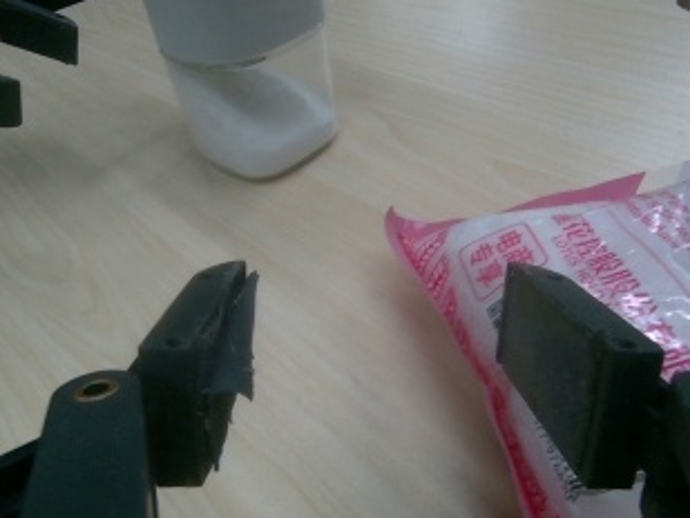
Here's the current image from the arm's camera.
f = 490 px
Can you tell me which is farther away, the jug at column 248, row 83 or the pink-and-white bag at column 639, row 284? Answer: jug
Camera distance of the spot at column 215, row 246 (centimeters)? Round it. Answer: 24
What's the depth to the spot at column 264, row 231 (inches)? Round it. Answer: 9
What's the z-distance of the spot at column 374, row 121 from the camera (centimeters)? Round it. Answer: 30
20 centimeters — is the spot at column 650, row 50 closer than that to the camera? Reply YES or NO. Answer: NO
